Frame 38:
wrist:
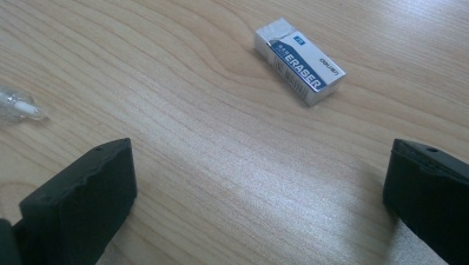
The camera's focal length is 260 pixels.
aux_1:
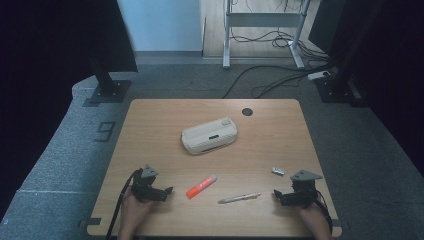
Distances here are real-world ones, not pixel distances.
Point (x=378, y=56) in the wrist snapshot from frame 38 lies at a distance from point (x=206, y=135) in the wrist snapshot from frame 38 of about 94 millimetres.
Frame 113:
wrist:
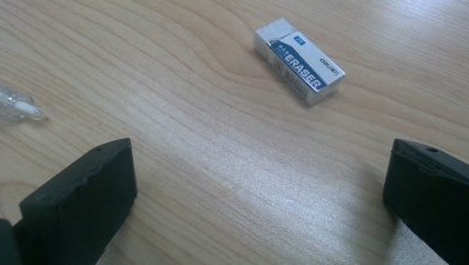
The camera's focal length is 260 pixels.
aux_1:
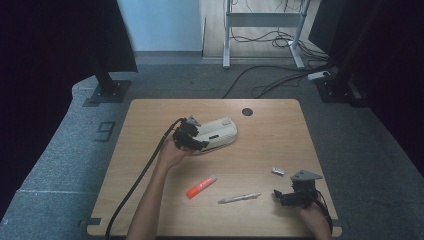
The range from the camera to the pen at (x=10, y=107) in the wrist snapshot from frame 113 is 108 millimetres.
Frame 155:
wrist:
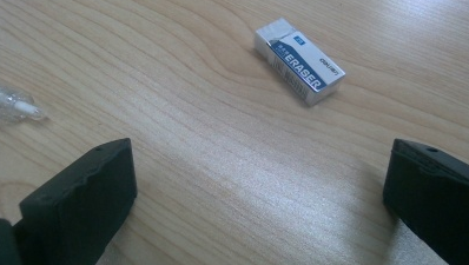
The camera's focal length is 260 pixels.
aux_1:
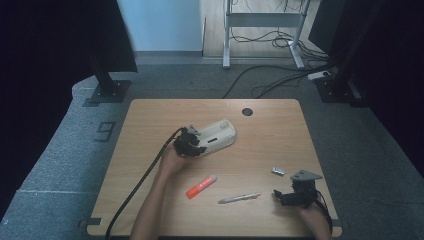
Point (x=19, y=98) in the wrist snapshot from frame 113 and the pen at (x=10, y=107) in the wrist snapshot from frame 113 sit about 5 millimetres from each other.
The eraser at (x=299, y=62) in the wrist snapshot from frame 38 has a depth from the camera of 112 millimetres.
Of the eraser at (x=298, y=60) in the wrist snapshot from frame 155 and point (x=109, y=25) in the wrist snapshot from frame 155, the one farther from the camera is point (x=109, y=25) in the wrist snapshot from frame 155.
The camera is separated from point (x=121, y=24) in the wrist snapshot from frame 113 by 138 millimetres.
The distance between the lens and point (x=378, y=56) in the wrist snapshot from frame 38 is 126 millimetres.
